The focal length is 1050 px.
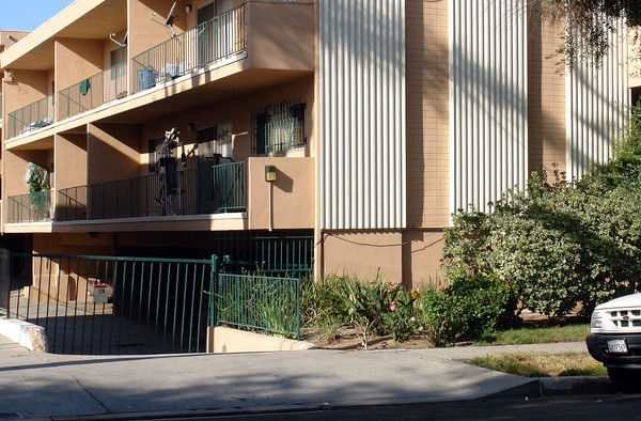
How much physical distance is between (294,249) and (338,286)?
9.04 feet

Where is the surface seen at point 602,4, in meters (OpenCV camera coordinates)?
(4.72, -3.45, 17.30)

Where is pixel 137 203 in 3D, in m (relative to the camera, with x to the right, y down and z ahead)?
(-4.47, -0.18, 26.24)

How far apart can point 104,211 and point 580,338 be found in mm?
14992

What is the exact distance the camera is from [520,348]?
15639 mm

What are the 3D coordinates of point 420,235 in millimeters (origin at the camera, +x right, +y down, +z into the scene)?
(1955, 491, 20570)

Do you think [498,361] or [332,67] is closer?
[498,361]

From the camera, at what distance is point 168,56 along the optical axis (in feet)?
79.1

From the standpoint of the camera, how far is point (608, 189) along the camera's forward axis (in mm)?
20575

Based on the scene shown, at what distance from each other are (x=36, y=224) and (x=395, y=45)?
15.6m

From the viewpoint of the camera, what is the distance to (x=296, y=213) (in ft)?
64.5

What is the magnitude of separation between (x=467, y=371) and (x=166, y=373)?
3821 mm

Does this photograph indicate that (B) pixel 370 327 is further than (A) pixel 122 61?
No

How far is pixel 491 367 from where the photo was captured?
45.2 feet

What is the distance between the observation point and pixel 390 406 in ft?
39.4

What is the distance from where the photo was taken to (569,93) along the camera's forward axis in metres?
22.0

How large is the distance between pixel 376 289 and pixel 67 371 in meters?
5.84

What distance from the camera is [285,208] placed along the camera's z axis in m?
19.5

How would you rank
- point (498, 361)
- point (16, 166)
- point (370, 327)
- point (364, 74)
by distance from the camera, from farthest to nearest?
point (16, 166), point (364, 74), point (370, 327), point (498, 361)

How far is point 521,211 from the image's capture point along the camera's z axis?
19.7 m

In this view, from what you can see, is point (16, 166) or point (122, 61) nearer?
point (122, 61)

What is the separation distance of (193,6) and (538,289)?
39.6 feet

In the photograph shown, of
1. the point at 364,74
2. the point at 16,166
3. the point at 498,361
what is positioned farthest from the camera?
the point at 16,166
